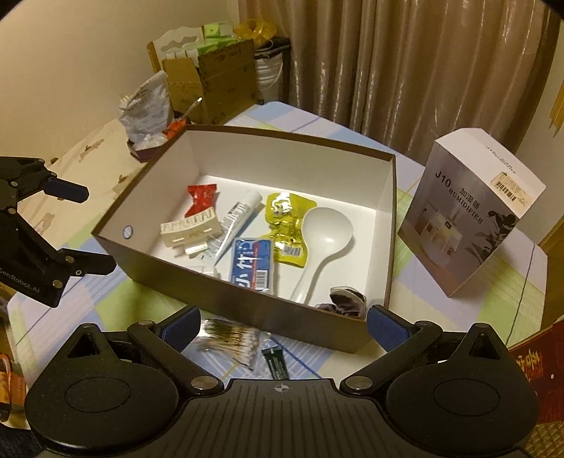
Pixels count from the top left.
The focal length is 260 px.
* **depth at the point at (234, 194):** 456 mm.
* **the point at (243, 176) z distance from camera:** 460 mm.
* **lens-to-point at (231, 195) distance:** 455 mm.
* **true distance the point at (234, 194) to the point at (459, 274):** 382 mm.
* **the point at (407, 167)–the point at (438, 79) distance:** 943 mm.
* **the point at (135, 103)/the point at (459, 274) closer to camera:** The point at (459, 274).
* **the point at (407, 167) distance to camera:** 494 mm.
